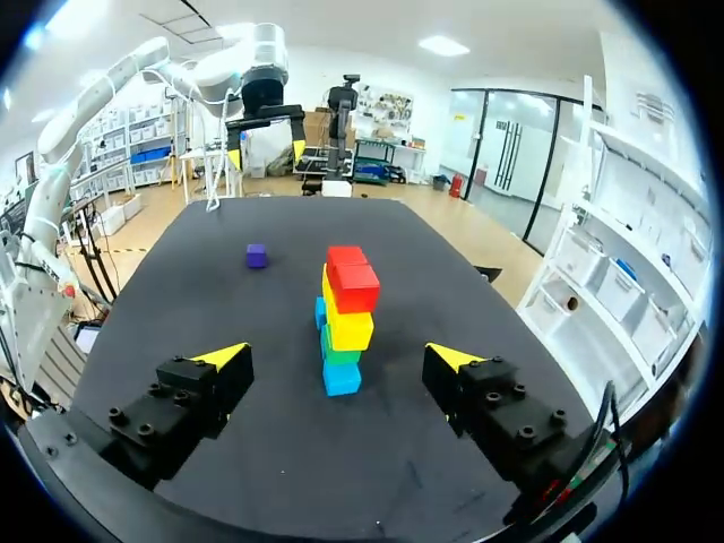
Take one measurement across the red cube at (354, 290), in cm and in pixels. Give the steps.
Actual size ≈ 3.9 cm
Edge pixels: (354, 265), (354, 312)
Size in the image = 312 − 265 = 47 px
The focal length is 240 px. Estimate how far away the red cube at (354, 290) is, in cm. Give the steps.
Depth = focal length × actual size / size in the image = 240 × 3.9 / 47 = 19.9 cm
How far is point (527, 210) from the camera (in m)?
2.789
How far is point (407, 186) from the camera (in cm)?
434.0
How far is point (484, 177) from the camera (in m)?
3.638
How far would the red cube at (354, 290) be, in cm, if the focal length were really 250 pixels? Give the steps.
Depth = focal length × actual size / size in the image = 250 × 3.9 / 47 = 20.7 cm
